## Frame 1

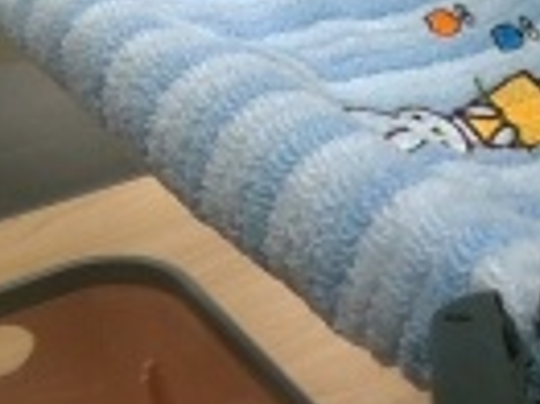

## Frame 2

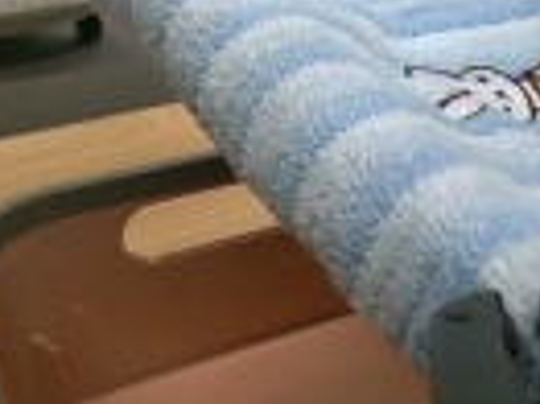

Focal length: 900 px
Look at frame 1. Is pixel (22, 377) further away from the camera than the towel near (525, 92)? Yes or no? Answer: Yes
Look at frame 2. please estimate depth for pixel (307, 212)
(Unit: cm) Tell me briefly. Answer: Along the camera's viewing axis, pixel (307, 212) is 14.8 cm out.
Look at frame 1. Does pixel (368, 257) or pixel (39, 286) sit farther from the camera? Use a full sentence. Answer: Of pixel (368, 257) and pixel (39, 286), the more remote from the camera is pixel (39, 286).
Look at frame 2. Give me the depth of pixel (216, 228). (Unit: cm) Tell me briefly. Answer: The image puts pixel (216, 228) at a depth of 44.3 cm.
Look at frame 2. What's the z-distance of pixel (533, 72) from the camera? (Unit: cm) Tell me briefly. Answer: Along the camera's viewing axis, pixel (533, 72) is 19.3 cm out.
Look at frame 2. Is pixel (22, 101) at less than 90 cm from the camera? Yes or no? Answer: No
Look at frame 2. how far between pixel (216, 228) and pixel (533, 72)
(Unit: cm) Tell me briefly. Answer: The estimated distance from pixel (533, 72) to pixel (216, 228) is 26.6 cm.
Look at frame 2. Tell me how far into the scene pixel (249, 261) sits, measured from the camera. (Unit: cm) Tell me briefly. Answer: Pixel (249, 261) is at a depth of 35.1 cm.
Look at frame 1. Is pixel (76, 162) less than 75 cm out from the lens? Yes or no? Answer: No
